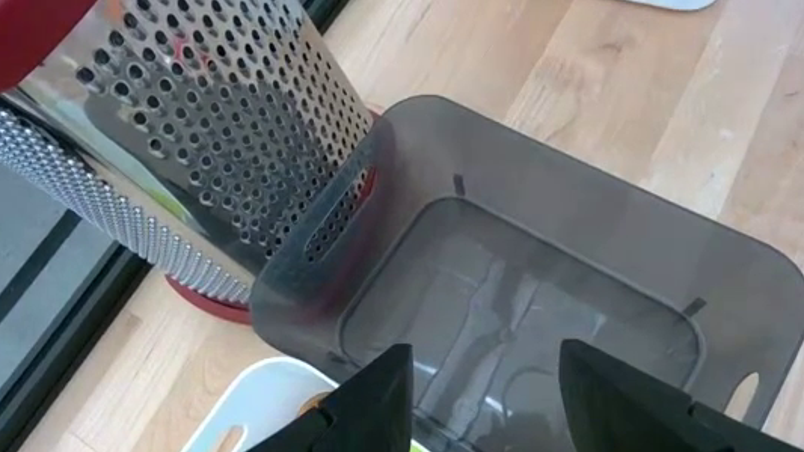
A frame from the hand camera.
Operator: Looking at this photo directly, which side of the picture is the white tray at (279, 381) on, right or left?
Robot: Left.
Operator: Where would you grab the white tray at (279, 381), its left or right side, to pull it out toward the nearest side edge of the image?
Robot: Left.
